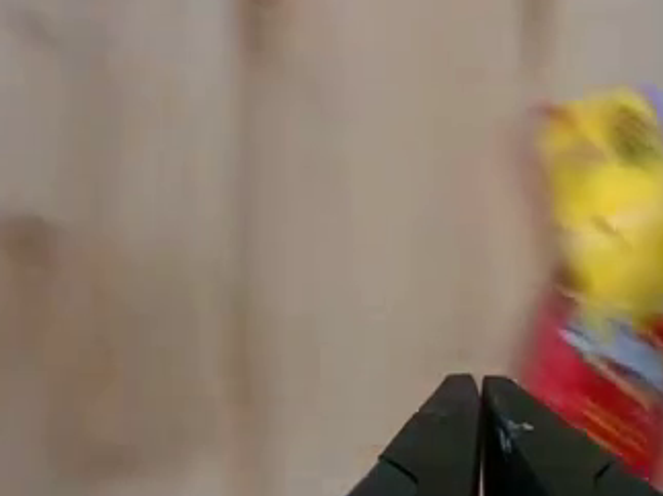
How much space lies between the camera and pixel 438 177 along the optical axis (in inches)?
8.77

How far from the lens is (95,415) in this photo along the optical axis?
7.39 inches

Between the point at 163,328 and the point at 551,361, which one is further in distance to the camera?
the point at 551,361

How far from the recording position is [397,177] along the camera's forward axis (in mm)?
219

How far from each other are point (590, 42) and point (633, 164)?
50mm

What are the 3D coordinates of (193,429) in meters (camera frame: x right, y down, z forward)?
(-0.039, 0.052, 0.195)

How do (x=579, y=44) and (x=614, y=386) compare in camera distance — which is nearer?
(x=614, y=386)

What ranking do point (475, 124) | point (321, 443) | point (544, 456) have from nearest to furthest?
point (544, 456) → point (321, 443) → point (475, 124)

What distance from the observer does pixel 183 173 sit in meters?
0.200

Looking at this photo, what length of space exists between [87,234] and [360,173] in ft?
0.267

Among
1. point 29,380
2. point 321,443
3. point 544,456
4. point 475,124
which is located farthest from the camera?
point 475,124

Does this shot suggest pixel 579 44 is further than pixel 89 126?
Yes

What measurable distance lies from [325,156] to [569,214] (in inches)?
3.31

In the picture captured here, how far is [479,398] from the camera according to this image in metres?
0.090

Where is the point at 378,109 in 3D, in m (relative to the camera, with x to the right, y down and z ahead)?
(0.016, -0.045, 0.218)

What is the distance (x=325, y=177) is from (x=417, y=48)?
5.5cm

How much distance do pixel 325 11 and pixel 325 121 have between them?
0.115 ft

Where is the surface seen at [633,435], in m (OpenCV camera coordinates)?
(0.108, 0.067, 0.223)

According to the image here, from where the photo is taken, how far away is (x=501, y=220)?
229 millimetres

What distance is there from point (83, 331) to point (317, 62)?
0.105 m

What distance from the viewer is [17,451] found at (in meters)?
0.182

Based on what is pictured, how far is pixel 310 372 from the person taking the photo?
206mm

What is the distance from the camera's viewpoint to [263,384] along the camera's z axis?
0.660 feet
